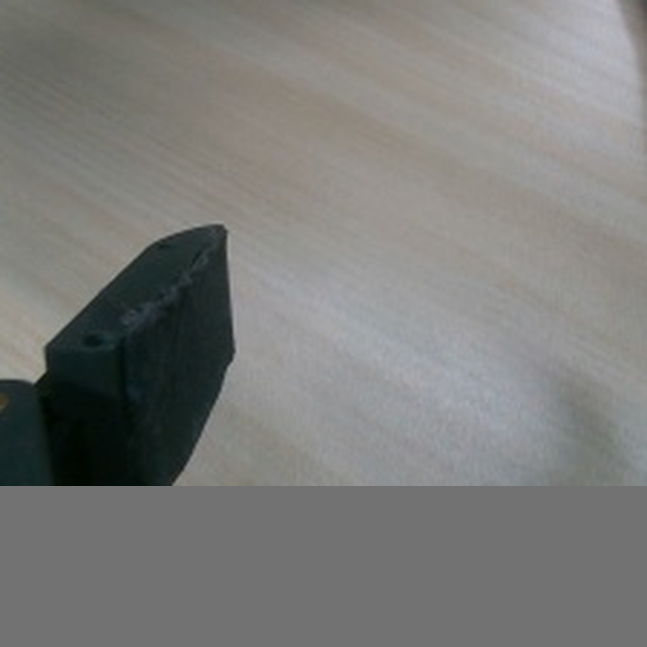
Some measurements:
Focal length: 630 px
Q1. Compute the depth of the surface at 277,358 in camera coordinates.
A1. 0.129 meters from the camera.

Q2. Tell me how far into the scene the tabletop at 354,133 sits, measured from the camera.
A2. 0.155 meters.

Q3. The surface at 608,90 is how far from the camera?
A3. 0.155 meters or so.

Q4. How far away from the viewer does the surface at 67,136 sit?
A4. Maybe 0.162 meters.

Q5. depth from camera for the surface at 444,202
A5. Close to 0.143 meters.

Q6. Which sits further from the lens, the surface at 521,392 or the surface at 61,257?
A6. That would be the surface at 61,257.

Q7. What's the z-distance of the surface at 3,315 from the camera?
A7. Its depth is about 0.139 meters.

